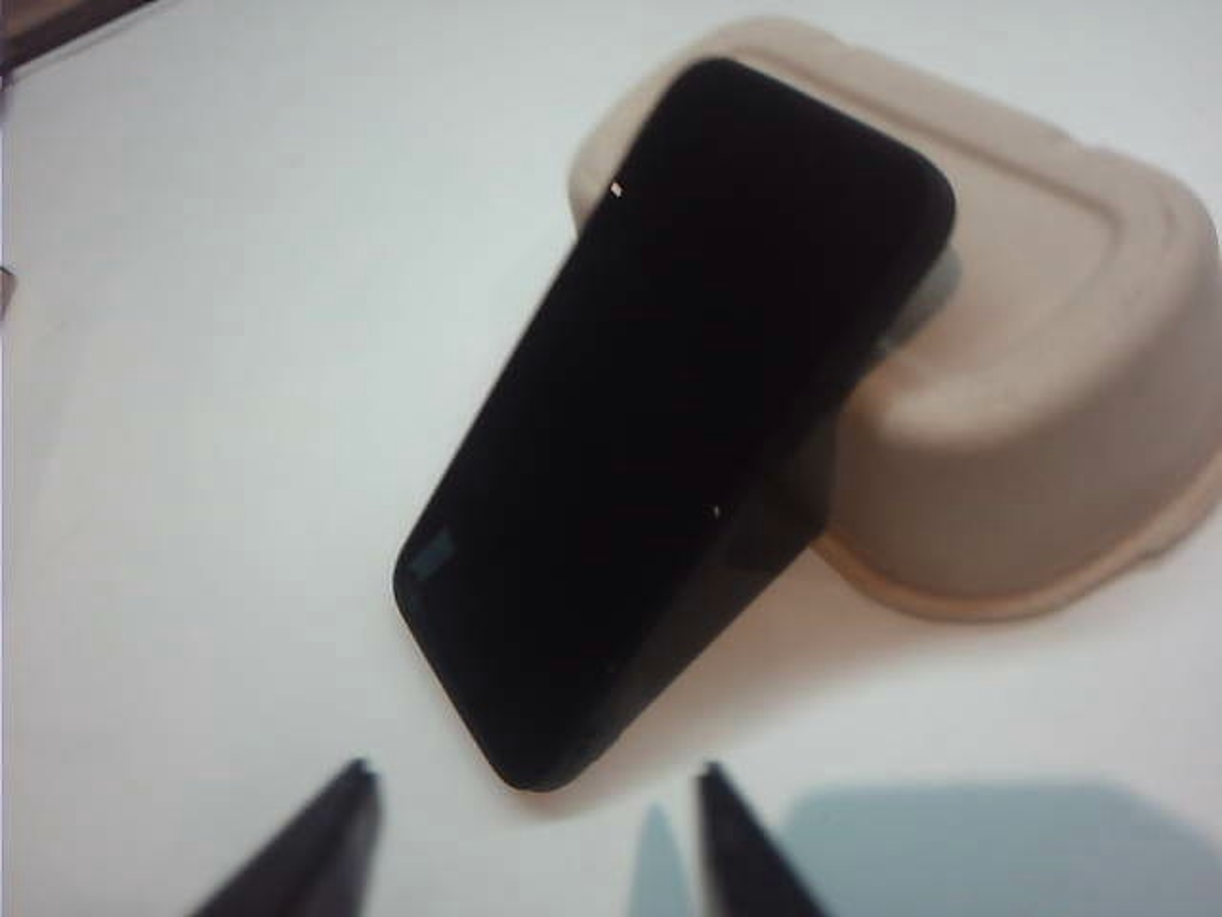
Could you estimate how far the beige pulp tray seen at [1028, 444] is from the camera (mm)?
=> Around 165mm
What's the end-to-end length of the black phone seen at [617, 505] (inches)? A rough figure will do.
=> Around 6in
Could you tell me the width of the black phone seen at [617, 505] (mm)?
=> Around 88mm
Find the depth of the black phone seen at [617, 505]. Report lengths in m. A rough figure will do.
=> Around 0.19m
